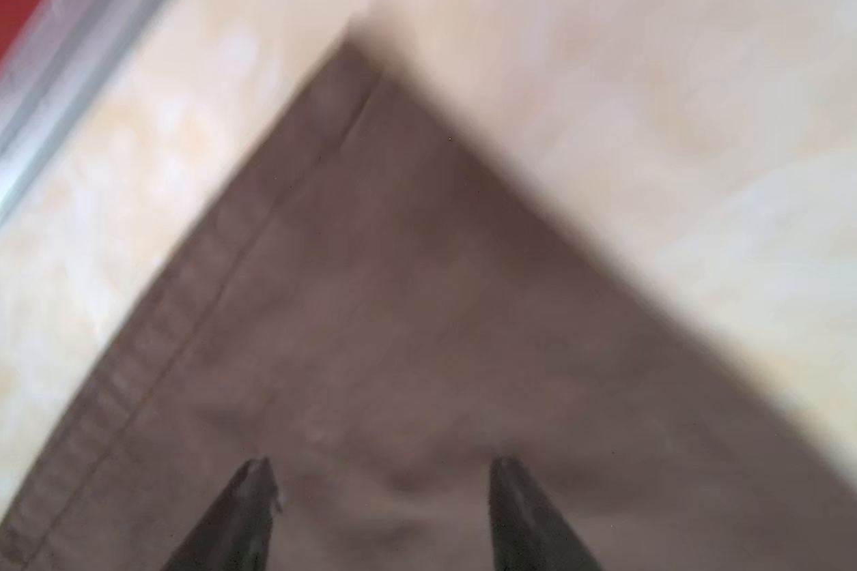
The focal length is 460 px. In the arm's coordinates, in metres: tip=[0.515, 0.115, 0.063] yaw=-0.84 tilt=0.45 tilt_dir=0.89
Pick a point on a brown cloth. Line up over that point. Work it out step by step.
Brown cloth: pixel (373, 327)
Spot straight below the gripper: (389, 394)
Gap right in the picture ~ -0.005 m
Gap up in the picture ~ 0.020 m
Picture right, in the arm's axes = (cos(yaw), sin(yaw)) = (cos(-0.84), sin(-0.84)) = (0.667, -0.745)
Picture up, in the arm's axes = (-sin(yaw), cos(yaw)) = (0.745, 0.667)
Move = gap right * picture right + gap up * picture up = -0.005 * (0.667, -0.745) + 0.020 * (0.745, 0.667) = (0.012, 0.017) m
New position = tip + move = (0.515, 0.115) + (0.012, 0.017) = (0.527, 0.132) m
Length of the move = sqrt(0.012**2 + 0.017**2) = 0.021 m
Lined up already (within 0.02 m)? 0.021 >= 0.02, so no
